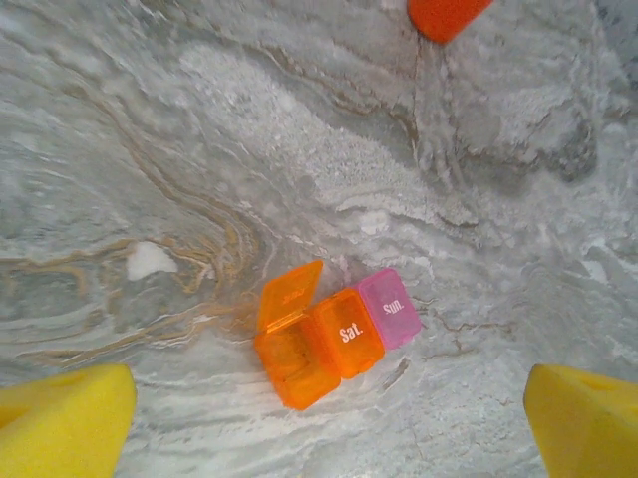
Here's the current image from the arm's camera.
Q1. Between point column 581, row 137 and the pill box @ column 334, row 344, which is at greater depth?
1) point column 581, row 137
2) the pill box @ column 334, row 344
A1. 1

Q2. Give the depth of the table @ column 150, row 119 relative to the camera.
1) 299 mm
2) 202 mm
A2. 2

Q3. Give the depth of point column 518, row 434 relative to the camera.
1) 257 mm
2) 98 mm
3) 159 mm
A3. 1

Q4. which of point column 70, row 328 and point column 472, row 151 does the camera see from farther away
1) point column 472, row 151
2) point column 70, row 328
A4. 1

